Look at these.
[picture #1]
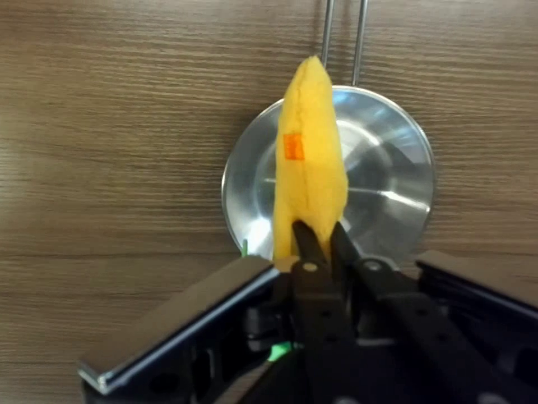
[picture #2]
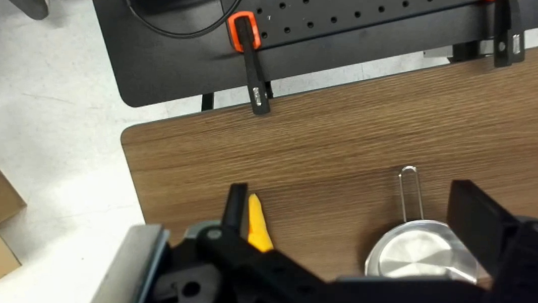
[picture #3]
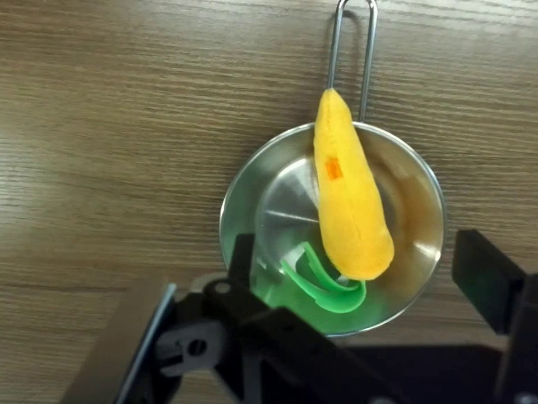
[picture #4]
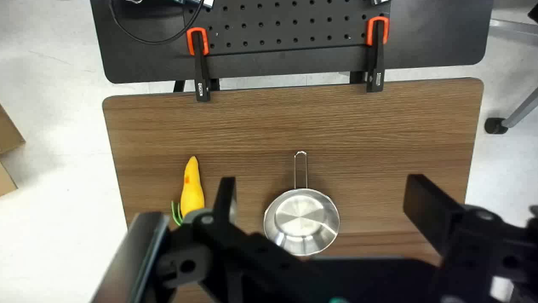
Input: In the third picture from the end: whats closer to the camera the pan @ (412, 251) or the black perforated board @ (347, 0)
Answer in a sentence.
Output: It looks like the black perforated board is nearer.
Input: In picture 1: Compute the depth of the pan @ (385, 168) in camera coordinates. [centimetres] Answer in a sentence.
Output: It's about 27.7cm away.
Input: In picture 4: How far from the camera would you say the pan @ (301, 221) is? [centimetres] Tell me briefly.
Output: Somewhere near 57.7cm.
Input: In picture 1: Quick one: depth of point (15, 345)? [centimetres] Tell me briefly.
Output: 33.8cm, roughly.
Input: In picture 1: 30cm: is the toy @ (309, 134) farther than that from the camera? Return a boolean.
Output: False
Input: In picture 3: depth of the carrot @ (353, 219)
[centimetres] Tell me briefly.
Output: Around 22.5cm.
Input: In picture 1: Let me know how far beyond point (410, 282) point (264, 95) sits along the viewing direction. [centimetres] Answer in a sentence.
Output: My estimate is 15.1cm.
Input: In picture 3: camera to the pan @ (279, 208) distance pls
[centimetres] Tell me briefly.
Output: Roughly 26.9cm.
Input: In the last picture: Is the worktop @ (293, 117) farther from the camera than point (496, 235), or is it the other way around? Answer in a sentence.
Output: That's the worktop @ (293, 117).
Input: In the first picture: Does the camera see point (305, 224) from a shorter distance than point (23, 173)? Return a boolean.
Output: True
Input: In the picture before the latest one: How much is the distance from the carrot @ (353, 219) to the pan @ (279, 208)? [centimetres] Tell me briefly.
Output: Approximately 6.0cm.
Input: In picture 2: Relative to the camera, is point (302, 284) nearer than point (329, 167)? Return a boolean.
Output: True
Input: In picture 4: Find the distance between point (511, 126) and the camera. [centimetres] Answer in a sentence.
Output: That's 112.9cm.
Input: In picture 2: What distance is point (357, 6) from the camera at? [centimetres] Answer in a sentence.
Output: Its depth is about 38.0cm.
